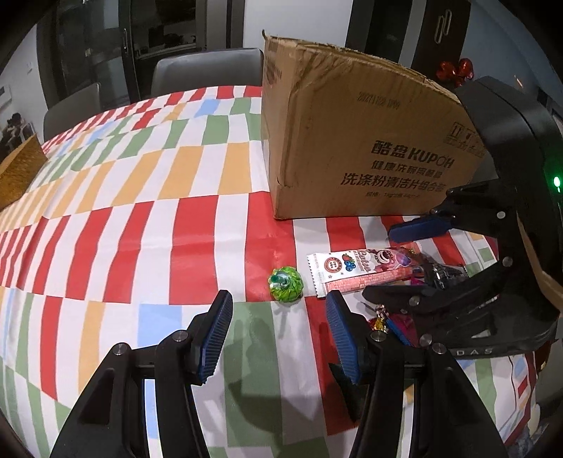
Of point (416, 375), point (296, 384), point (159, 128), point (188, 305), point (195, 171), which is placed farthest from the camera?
point (159, 128)

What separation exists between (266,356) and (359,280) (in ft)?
0.306

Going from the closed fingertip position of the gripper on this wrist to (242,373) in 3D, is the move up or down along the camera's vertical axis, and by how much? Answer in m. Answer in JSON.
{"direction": "down", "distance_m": 0.056}

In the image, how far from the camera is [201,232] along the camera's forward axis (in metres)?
0.189

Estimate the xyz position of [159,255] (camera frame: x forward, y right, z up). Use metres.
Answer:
(0.171, -0.106, -0.014)

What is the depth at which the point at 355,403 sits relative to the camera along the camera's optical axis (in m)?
0.106

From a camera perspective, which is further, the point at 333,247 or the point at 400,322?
the point at 333,247

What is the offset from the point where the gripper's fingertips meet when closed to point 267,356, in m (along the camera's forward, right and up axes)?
(0.004, -0.008, -0.046)

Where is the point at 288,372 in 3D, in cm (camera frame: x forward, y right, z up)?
(12.9, 0.7, -9.1)

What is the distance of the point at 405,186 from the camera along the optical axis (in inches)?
7.05

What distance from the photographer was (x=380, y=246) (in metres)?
0.196

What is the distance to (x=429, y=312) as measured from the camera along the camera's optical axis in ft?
0.295

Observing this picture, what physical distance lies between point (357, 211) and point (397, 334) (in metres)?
0.124

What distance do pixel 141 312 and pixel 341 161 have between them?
0.636 ft

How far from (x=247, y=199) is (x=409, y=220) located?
186mm

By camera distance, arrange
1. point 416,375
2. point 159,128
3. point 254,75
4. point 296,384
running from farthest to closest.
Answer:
1. point 254,75
2. point 159,128
3. point 296,384
4. point 416,375

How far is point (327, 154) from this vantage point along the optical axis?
14.3 cm

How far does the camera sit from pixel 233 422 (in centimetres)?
10.4

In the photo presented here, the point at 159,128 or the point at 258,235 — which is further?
the point at 159,128

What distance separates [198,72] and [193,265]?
649 millimetres

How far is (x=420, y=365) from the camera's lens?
6.0cm

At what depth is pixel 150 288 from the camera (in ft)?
0.502

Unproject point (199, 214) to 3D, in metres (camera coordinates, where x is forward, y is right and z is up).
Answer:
(0.201, -0.077, 0.024)

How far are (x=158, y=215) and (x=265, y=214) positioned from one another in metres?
0.110

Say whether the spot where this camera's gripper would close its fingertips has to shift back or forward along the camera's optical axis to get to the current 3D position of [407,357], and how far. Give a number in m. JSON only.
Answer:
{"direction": "back", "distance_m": 0.065}

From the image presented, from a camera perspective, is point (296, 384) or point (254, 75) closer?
point (296, 384)

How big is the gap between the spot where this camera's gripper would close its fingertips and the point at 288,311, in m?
0.031
